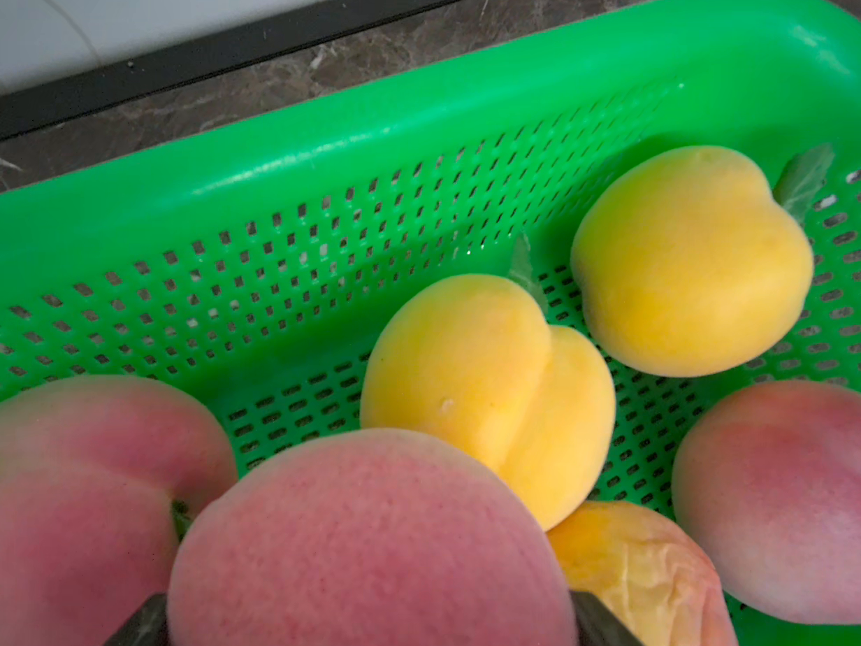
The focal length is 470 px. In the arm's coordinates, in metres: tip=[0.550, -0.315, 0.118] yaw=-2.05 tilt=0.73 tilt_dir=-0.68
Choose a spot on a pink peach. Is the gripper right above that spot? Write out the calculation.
Pink peach: at (372, 606)
Spot straight below the gripper: (370, 613)
Offset right in the image: about -0.004 m
Offset up in the image: about 0.008 m
Image right, in the arm's axes = (cos(yaw), sin(yaw)) = (cos(-2.05), sin(-2.05)) = (-0.461, -0.887)
Image up, in the arm's axes = (-sin(yaw), cos(yaw)) = (0.887, -0.461)
Move = offset right * image right + offset up * image up = -0.004 * (-0.461, -0.887) + 0.008 * (0.887, -0.461) = (0.009, 0.000) m
Target = tip + move = (0.550, -0.315) + (0.009, 0.000) = (0.559, -0.315) m
Distance to move = sqrt(0.009^2 + 0.000^2) = 0.009 m
Lined up (within 0.02 m)? 0.009 < 0.02, so yes
